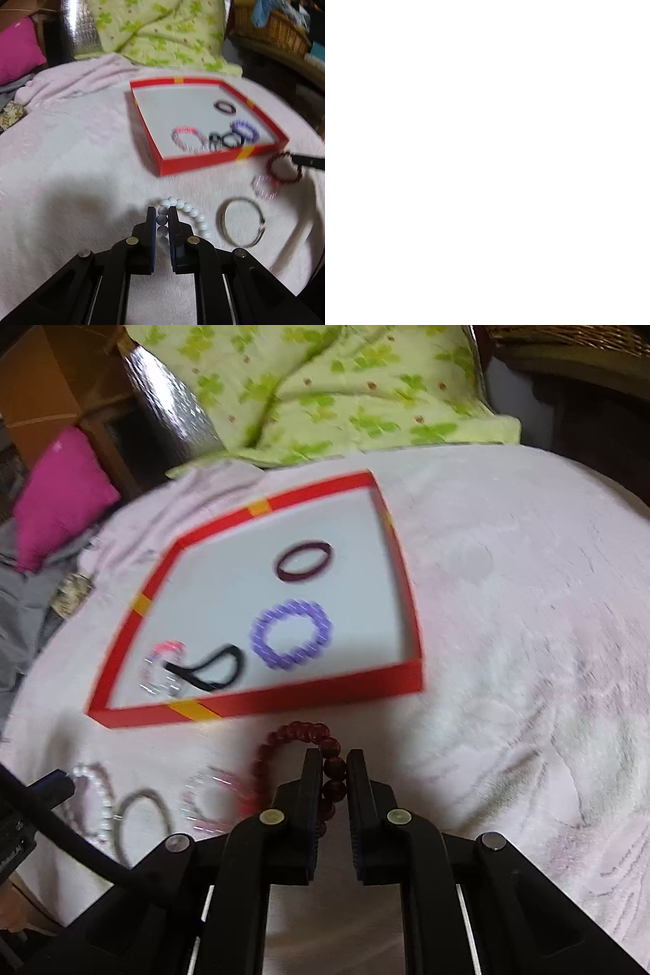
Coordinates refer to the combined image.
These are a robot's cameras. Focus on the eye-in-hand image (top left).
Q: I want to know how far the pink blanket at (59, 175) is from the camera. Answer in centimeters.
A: 17.5
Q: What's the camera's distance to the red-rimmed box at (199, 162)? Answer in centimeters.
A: 18.4
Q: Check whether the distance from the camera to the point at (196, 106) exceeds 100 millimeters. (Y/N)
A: Y.
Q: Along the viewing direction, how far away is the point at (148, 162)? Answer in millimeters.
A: 201
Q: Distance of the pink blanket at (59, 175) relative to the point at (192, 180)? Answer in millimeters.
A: 178
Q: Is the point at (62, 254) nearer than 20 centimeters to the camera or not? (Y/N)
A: Y.
